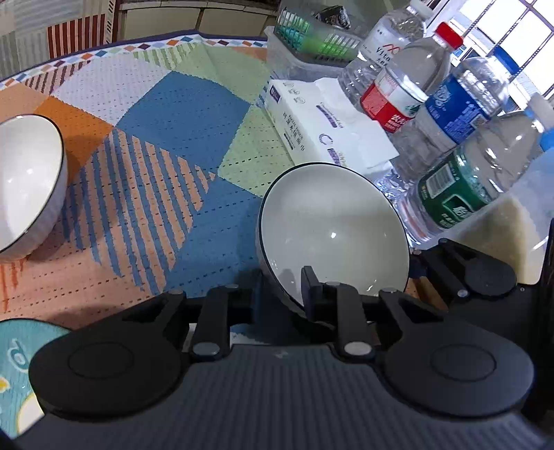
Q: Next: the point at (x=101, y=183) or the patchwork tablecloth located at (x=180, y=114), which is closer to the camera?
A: The point at (x=101, y=183)
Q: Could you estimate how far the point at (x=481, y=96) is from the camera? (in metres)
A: 0.162 m
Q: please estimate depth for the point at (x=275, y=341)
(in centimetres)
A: 18.0 cm
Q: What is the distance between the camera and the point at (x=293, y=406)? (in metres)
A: 0.043 m
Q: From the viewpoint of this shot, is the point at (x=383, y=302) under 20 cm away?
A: Yes
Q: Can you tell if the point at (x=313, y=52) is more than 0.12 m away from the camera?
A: Yes
